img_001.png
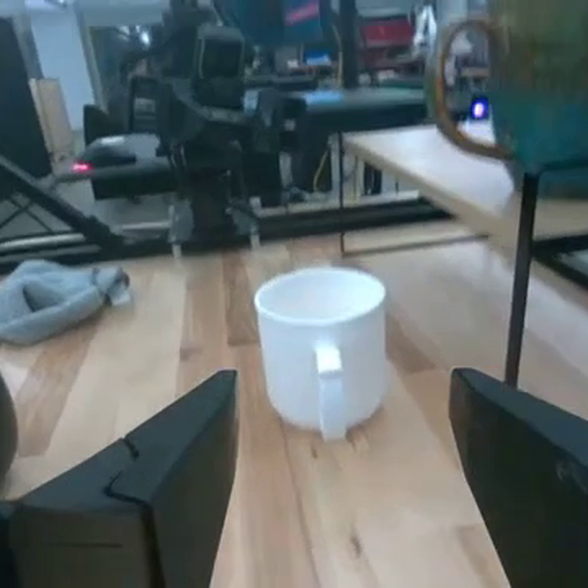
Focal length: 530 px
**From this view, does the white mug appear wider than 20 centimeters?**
Nope

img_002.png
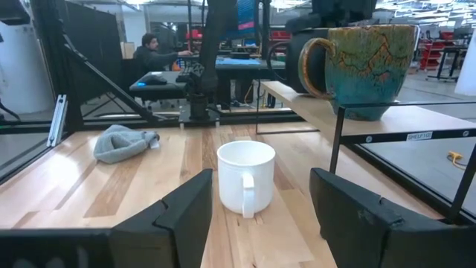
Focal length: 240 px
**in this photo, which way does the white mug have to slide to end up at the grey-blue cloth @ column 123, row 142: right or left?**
left

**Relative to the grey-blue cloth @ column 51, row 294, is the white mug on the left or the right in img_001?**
right

